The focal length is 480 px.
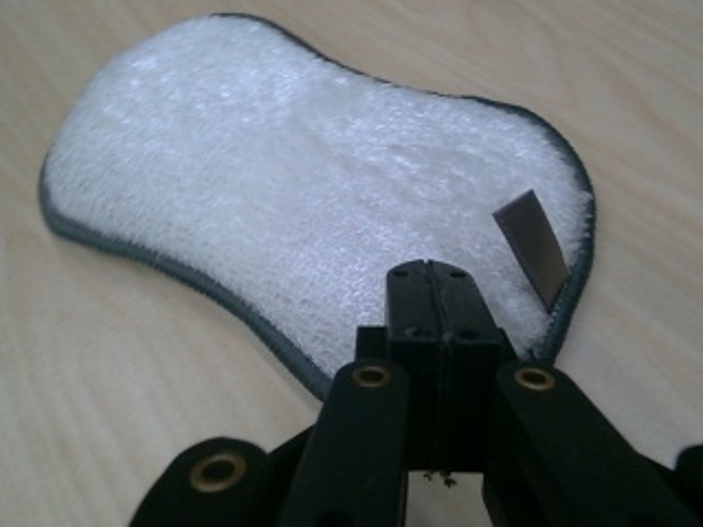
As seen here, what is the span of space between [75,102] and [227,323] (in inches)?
4.32

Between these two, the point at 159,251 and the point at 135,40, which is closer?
the point at 159,251

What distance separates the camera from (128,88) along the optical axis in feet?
0.560

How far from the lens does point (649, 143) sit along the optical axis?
144mm

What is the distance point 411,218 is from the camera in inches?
5.09

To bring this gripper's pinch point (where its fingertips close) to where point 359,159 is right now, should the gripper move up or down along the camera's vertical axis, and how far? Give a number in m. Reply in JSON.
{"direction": "up", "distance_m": 0.038}

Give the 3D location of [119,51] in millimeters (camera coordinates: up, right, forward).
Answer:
(83, -91, 192)

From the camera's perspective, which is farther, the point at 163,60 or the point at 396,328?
the point at 163,60

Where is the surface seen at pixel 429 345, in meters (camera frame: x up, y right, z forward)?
(-0.013, 0.012, 0.075)

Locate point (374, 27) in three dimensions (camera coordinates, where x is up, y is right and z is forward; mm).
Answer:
(90, 9, 181)

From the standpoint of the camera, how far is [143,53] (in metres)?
0.177

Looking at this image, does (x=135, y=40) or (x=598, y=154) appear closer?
(x=598, y=154)

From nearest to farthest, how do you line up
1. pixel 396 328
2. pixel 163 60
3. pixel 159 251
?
pixel 396 328 → pixel 159 251 → pixel 163 60

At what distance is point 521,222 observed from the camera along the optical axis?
3.80 inches

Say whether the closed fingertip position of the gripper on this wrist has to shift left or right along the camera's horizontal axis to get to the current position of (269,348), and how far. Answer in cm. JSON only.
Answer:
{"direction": "left", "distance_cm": 3.7}

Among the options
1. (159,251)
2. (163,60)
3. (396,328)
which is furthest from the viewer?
(163,60)

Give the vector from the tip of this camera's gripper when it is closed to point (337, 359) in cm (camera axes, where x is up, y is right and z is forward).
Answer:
(-1.6, -1.8, 0.1)

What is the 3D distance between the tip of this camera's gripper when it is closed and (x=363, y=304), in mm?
12

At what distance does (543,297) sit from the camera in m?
0.102

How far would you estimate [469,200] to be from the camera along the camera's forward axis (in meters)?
0.131

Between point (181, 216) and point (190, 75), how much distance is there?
2.18 inches

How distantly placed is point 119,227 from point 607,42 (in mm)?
175

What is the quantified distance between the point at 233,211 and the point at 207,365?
4.6 cm

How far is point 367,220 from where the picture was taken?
135mm

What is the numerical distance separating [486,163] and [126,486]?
13.0 centimetres

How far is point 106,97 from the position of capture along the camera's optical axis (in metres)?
0.171

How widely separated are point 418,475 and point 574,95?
5.13 inches
